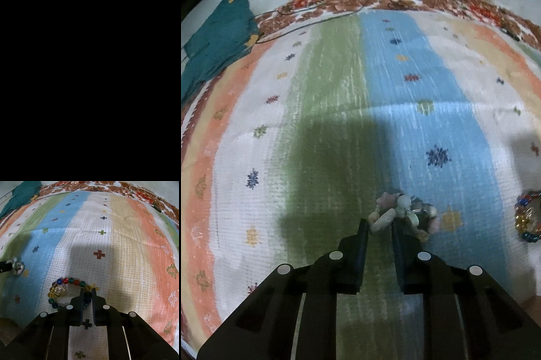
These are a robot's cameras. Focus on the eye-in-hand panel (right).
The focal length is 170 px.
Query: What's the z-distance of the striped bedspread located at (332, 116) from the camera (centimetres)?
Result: 16.8cm.
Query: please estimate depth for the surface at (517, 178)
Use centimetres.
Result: 12.0cm.
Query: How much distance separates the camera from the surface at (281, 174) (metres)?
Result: 0.151m.
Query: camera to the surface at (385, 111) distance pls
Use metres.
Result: 0.163m.
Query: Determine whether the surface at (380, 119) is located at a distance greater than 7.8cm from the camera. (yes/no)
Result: Yes.
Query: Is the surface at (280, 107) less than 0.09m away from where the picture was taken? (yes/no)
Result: No.
